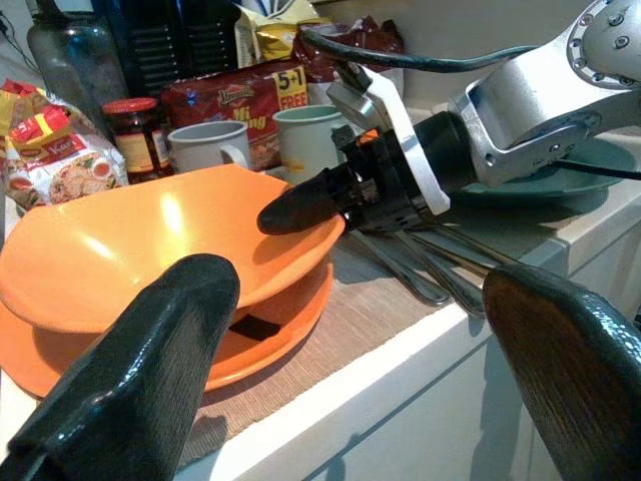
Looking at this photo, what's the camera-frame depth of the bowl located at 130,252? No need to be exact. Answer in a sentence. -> The estimated depth of the bowl located at 130,252 from the camera is 11 inches.
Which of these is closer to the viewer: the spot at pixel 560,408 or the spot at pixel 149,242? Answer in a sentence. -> In the comparison between the spot at pixel 560,408 and the spot at pixel 149,242, the closer to the camera is the spot at pixel 560,408.
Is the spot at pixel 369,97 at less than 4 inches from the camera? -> Nope
